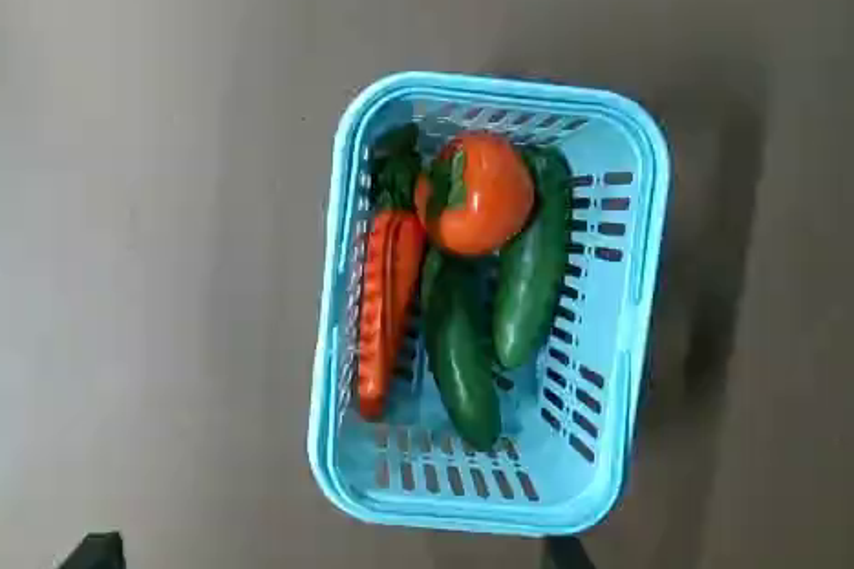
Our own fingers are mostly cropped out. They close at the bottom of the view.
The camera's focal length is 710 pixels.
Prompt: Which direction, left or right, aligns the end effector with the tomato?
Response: right

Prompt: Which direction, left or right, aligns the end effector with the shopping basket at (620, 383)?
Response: right

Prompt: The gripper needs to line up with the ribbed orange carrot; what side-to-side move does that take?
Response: 0.9 centimeters right

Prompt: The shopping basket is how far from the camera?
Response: 44.3 centimeters

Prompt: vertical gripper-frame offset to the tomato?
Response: 8.3 centimeters up

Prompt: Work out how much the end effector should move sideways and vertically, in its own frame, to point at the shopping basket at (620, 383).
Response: 16.0 centimeters right, then 3.5 centimeters down

